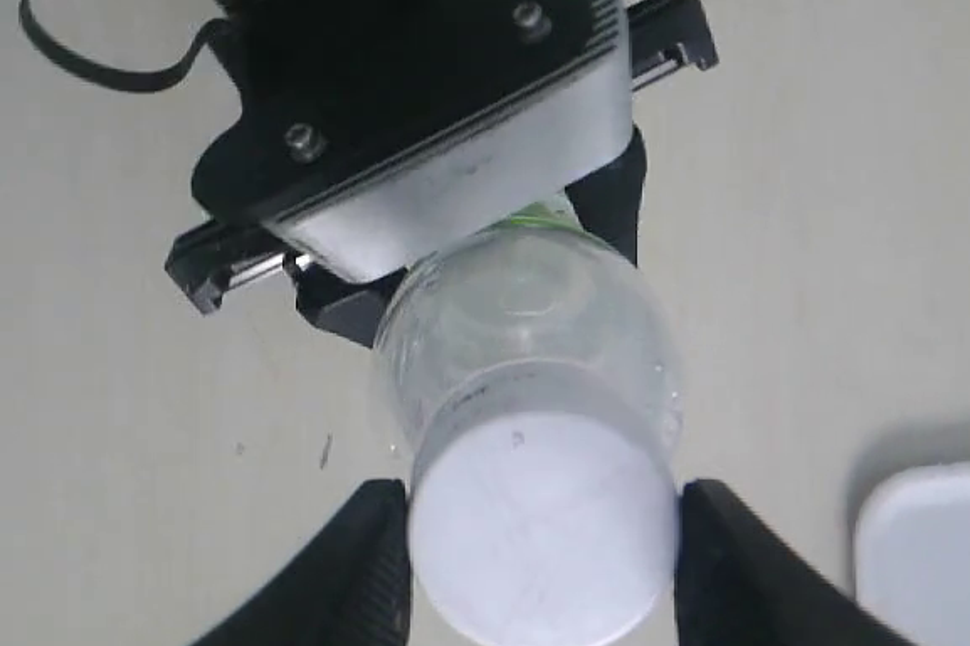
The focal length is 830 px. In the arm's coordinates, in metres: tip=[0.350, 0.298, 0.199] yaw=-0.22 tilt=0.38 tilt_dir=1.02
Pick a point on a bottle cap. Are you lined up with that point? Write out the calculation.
Bottle cap: at (535, 566)
Where the gripper would land: (459, 398)
Gap right in the picture ≈ -0.005 m (as if seen from straight overhead; perspective puts the point's pixel right of the landing spot)
Gap up in the picture ≈ 0.005 m (as if seen from straight overhead; perspective puts the point's pixel below the landing spot)
Picture right, in the arm's axes = (cos(yaw), sin(yaw)) = (cos(-0.22), sin(-0.22)) = (0.976, -0.218)
Picture up, in the arm's axes = (-sin(yaw), cos(yaw)) = (0.218, 0.976)
Move = gap right * picture right + gap up * picture up = -0.005 * (0.976, -0.218) + 0.005 * (0.218, 0.976) = (-0.004, 0.006) m
New position = tip + move = (0.350, 0.298) + (-0.004, 0.006) = (0.346, 0.304) m
Length of the move = sqrt((-0.004)^2 + 0.006^2) = 0.007 m
Lined up (within 0.02 m)? 0.007 < 0.02, so yes
